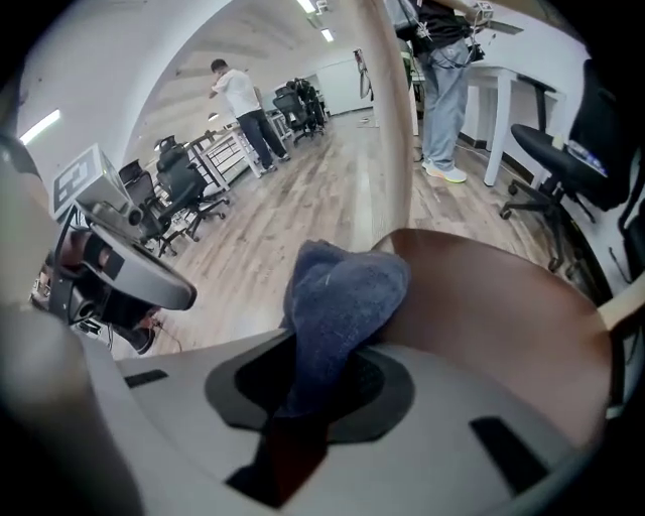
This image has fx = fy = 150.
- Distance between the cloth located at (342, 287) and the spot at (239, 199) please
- 2.01 m
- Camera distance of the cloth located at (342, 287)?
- 0.09 m
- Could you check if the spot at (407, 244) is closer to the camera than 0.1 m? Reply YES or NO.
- NO
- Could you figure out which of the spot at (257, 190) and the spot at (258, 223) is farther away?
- the spot at (257, 190)
